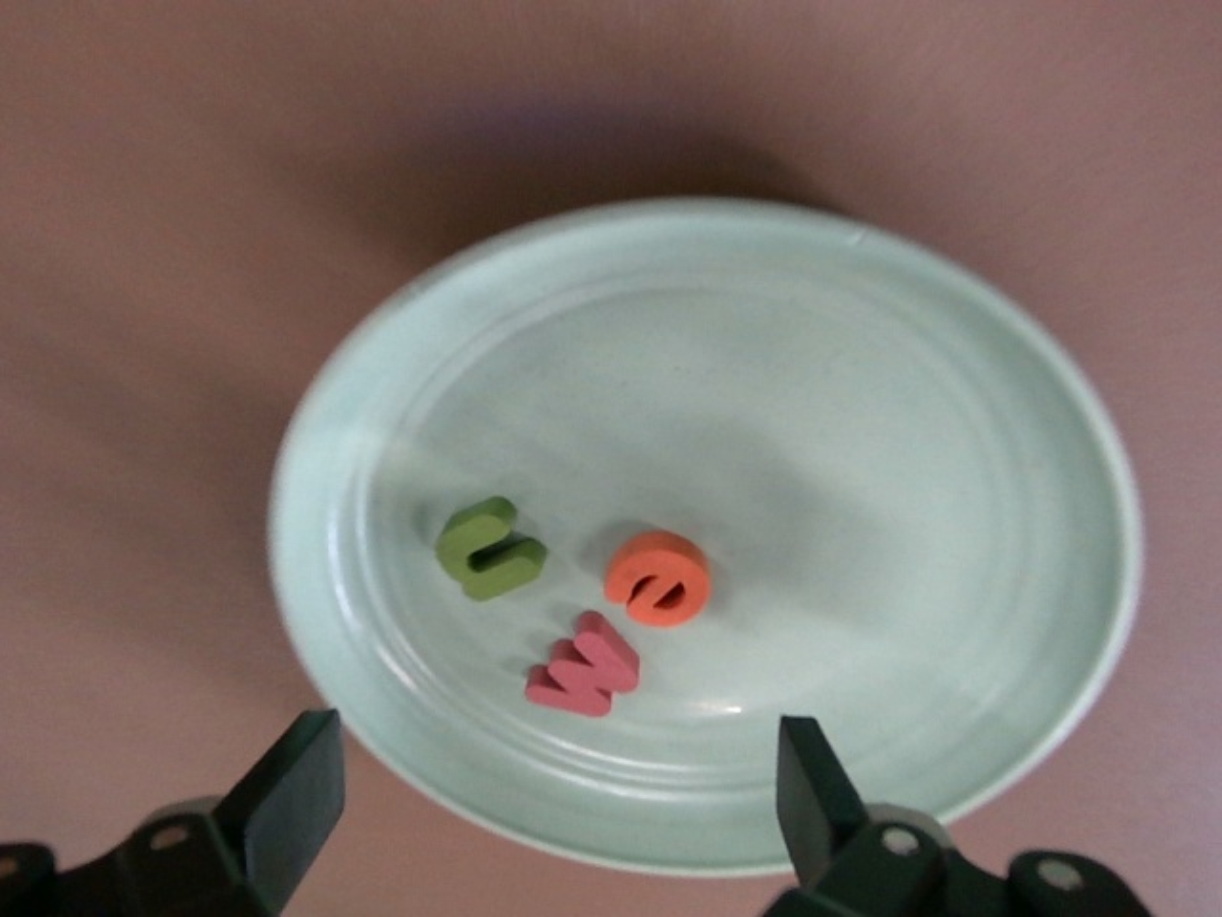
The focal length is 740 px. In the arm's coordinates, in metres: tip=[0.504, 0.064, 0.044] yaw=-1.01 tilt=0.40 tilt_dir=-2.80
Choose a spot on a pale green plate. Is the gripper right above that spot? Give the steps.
Pale green plate: pixel (860, 423)
Going straight down, the gripper lands at: (588, 602)
Offset right in the picture ~ 0.064 m
Offset up in the picture ~ 0.057 m
Picture right, in the arm's axes = (cos(yaw), sin(yaw)) = (cos(-1.01), sin(-1.01)) = (0.532, -0.847)
Picture up, in the arm's axes = (-sin(yaw), cos(yaw)) = (0.847, 0.532)
Move = offset right * picture right + offset up * picture up = 0.064 * (0.532, -0.847) + 0.057 * (0.847, 0.532) = (0.082, -0.024) m
Goal = tip + move = (0.504, 0.064) + (0.082, -0.024) = (0.586, 0.040) m
Length of the move = sqrt(0.082**2 + (-0.024)**2) = 0.085 m
Lined up (within 0.02 m)? 0.085 >= 0.02, so no
